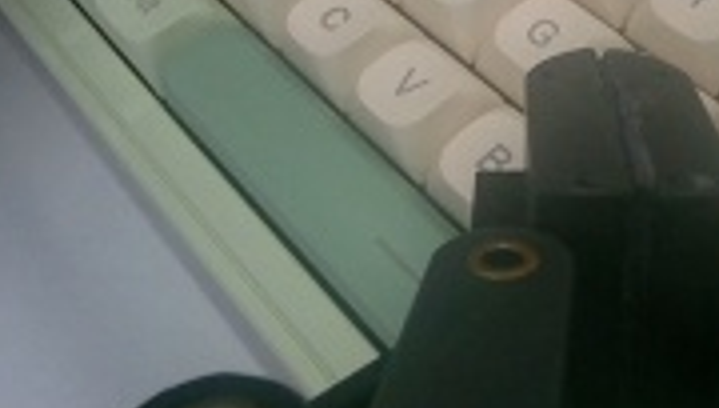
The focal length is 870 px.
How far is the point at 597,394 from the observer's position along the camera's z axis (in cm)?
8.0

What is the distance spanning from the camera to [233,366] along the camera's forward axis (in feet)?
0.492

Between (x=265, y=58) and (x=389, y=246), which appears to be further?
(x=265, y=58)

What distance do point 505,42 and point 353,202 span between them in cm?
3.2

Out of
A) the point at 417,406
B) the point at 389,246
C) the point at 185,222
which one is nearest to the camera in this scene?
the point at 417,406

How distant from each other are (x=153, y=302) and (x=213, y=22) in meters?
0.049

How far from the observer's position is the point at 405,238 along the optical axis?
4.66 inches

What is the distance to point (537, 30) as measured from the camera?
0.404 ft

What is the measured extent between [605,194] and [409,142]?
0.050 meters

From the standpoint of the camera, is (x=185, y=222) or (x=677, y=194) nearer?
(x=677, y=194)

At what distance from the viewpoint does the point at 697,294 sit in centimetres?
7.5

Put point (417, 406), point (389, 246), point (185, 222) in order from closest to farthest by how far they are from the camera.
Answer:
point (417, 406), point (389, 246), point (185, 222)

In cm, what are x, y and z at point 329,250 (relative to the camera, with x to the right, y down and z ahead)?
(-0.3, 0.6, 12.3)

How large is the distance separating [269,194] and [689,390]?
71 millimetres

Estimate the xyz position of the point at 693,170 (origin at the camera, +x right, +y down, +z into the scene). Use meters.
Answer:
(0.031, -0.003, 0.077)

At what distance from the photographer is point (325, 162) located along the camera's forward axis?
129mm

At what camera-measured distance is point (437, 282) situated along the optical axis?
0.235 feet

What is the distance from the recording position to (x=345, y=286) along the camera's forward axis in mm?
121

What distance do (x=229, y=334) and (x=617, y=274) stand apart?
0.291 feet

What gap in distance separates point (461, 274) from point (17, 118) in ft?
0.470

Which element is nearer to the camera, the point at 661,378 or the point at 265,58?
the point at 661,378

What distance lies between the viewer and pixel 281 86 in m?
0.138

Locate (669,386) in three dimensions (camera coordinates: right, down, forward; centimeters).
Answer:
(2.9, 1.7, 7.8)
